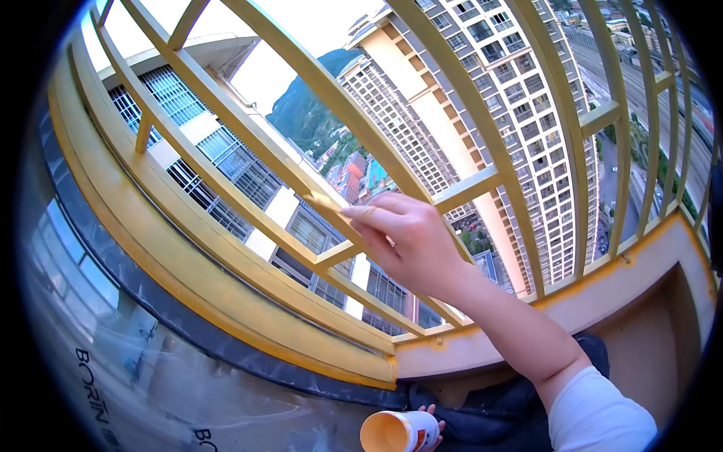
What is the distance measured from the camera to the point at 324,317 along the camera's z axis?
20.57 inches

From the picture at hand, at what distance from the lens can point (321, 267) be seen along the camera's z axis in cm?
42.4

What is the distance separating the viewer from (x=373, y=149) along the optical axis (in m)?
0.259

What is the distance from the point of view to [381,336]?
0.653m

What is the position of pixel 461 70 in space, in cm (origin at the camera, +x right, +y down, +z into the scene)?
(8.8, -14.8, 18.7)

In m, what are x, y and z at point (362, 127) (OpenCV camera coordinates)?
(-0.013, -0.100, 0.244)

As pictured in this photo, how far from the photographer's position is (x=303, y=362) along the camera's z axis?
1.322 feet

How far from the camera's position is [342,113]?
23.3 cm

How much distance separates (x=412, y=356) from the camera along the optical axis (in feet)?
1.933

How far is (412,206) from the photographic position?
22.0cm

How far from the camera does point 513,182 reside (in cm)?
26.3
